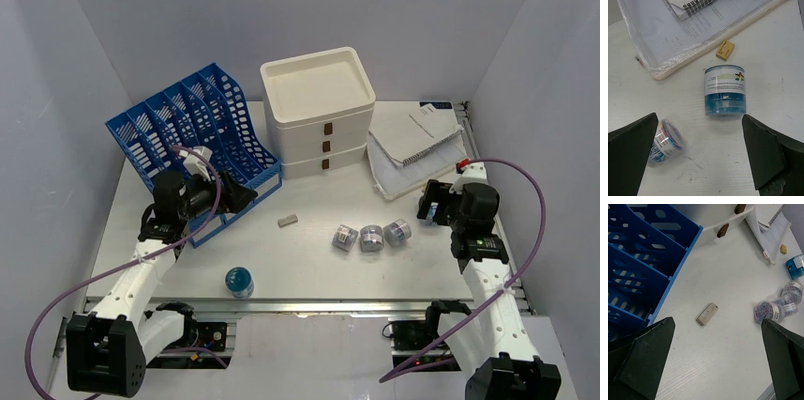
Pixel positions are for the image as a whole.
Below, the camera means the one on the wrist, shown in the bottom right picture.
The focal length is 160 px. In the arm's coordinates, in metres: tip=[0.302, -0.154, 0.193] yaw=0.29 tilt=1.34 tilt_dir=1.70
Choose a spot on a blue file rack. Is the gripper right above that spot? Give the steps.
Blue file rack: pixel (632, 265)
Where the gripper would land: (665, 345)
Offset right in the picture ≈ -0.080 m
Offset up in the picture ≈ 0.069 m
Picture right, in the arm's axes = (cos(yaw), sin(yaw)) = (cos(0.29), sin(0.29)) = (0.958, 0.286)
Picture up, in the arm's axes = (-sin(yaw), cos(yaw)) = (-0.286, 0.958)
Move = offset right * picture right + offset up * picture up = -0.080 * (0.958, 0.286) + 0.069 * (-0.286, 0.958) = (-0.096, 0.043) m
New position = tip + move = (0.302, -0.154) + (-0.096, 0.043) = (0.206, -0.111) m
Length of the move = sqrt((-0.096)^2 + 0.043^2) = 0.105 m
Lined up (within 0.02 m)? 0.105 >= 0.02, so no
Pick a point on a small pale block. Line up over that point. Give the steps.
Small pale block: pixel (707, 314)
Where the gripper would land: (665, 345)
Offset right in the picture ≈ 0.073 m
Offset up in the picture ≈ 0.068 m
Picture right, in the arm's axes = (cos(yaw), sin(yaw)) = (cos(0.29), sin(0.29)) = (0.958, 0.286)
Picture up, in the arm's axes = (-sin(yaw), cos(yaw)) = (-0.286, 0.958)
Move = offset right * picture right + offset up * picture up = 0.073 * (0.958, 0.286) + 0.068 * (-0.286, 0.958) = (0.050, 0.086) m
New position = tip + move = (0.302, -0.154) + (0.050, 0.086) = (0.352, -0.068) m
Length of the move = sqrt(0.050^2 + 0.086^2) = 0.099 m
Lined up to begin with (within 0.02 m)? 0.099 >= 0.02, so no
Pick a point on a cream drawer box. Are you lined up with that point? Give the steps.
Cream drawer box: pixel (718, 220)
Where the gripper would land: (665, 345)
Offset right in the picture ≈ 0.043 m
Offset up in the picture ≈ 0.239 m
Picture right, in the arm's axes = (cos(yaw), sin(yaw)) = (cos(0.29), sin(0.29)) = (0.958, 0.286)
Picture up, in the arm's axes = (-sin(yaw), cos(yaw)) = (-0.286, 0.958)
Move = offset right * picture right + offset up * picture up = 0.043 * (0.958, 0.286) + 0.239 * (-0.286, 0.958) = (-0.027, 0.241) m
New position = tip + move = (0.302, -0.154) + (-0.027, 0.241) = (0.275, 0.087) m
Length of the move = sqrt((-0.027)^2 + 0.241^2) = 0.243 m
Lined up (within 0.02 m)? 0.243 >= 0.02, so no
